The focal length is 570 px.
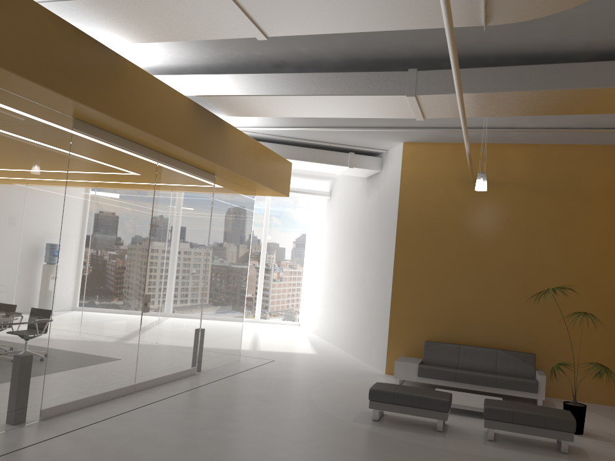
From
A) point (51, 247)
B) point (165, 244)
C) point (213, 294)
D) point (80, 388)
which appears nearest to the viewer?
point (51, 247)

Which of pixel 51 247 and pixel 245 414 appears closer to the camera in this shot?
pixel 51 247

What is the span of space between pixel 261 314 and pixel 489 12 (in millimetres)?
14772

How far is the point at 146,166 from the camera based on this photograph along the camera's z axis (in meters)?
7.61

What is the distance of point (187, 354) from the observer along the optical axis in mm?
8954

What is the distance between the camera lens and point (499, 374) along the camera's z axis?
30.9ft

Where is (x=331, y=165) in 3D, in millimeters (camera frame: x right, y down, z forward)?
(507, -1379, 12193)

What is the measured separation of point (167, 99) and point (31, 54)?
221 centimetres

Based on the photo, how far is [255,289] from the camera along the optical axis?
18496 mm

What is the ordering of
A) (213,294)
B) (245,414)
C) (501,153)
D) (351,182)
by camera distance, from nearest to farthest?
(245,414) → (213,294) → (501,153) → (351,182)

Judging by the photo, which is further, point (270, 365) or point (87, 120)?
point (270, 365)

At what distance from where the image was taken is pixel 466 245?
419 inches

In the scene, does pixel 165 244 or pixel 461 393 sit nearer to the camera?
pixel 165 244

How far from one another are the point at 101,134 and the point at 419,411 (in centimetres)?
513

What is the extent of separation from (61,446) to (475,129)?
7.75 m

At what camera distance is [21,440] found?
5.34 m

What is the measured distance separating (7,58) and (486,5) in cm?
397

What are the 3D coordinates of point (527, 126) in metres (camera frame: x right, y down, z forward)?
(3.60, -1.70, 9.41)

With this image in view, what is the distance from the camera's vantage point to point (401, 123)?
388 inches

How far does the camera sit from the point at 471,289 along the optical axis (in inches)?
415

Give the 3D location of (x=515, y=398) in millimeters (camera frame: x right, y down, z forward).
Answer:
(3499, 2834, 9632)

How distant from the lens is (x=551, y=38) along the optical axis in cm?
606

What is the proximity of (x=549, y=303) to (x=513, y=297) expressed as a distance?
0.60m
